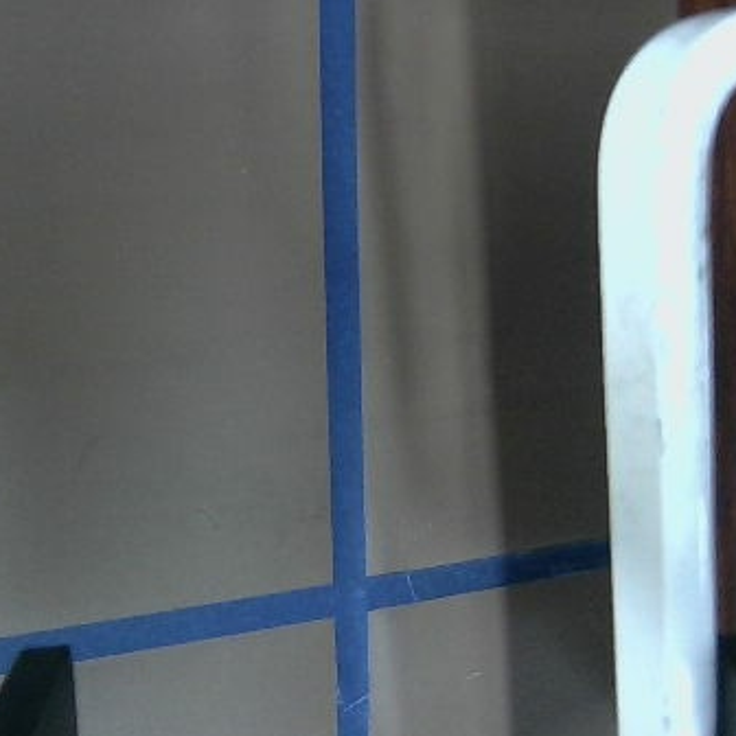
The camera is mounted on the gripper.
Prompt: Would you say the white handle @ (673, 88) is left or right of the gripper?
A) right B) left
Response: A

